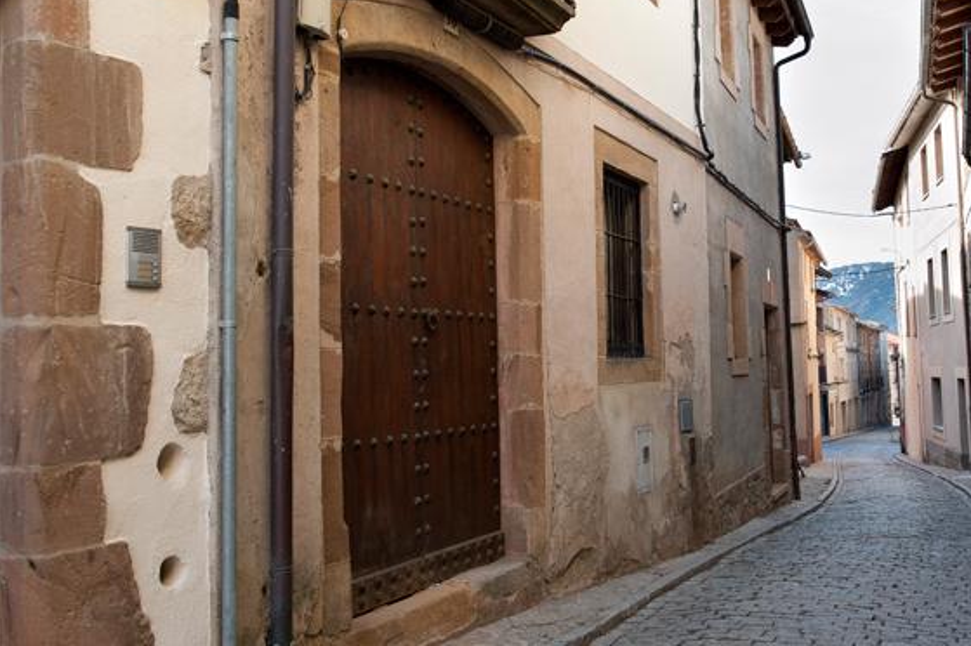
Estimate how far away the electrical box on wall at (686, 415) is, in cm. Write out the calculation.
Opposite edges: (685, 396), (686, 434)
Actual size ≈ 31.8 cm
Size in the image = √((686 − 685)² + (434 − 396)²) = 38 px
Focal length ≈ 1060 px
Depth = focal length × actual size / size in the image = 1060 × 31.8 / 38 = 887.1 cm
